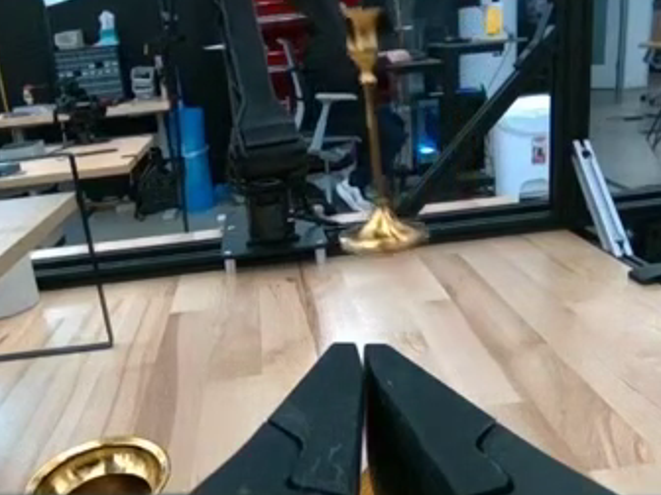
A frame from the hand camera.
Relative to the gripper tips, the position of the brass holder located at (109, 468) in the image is lower.
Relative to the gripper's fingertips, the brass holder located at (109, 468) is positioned 4.7 inches to the left, 6.8 inches down and 7.9 inches forward.
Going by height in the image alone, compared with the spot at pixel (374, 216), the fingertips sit lower.
